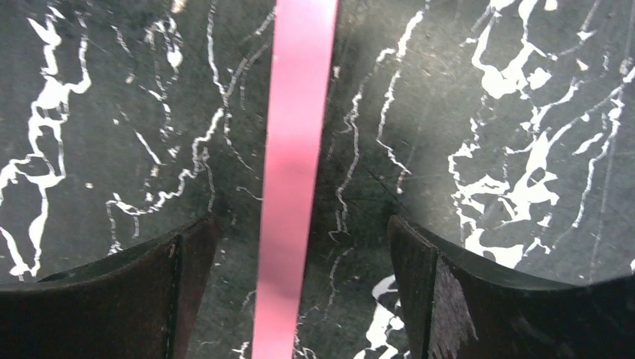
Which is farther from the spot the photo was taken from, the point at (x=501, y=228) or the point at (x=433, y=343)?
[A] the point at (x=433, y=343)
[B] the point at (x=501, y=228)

B

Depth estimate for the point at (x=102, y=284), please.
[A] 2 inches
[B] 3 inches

B

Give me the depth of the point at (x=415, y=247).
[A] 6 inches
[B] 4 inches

B

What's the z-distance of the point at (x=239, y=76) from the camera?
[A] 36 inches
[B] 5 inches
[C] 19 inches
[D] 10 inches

B

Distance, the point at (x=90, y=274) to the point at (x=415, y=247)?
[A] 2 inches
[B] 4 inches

B

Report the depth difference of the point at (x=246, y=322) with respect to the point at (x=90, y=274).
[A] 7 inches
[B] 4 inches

B

